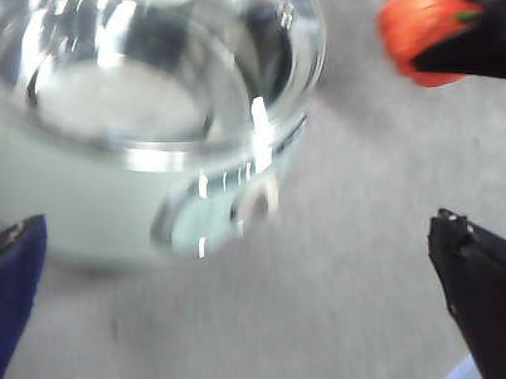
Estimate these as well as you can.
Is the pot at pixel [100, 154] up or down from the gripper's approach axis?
Down
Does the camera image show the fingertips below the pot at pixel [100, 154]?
Yes
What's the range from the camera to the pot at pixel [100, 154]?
28.6 cm
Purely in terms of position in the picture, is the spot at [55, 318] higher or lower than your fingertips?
Lower
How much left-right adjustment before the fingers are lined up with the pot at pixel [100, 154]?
Left 7.0 cm
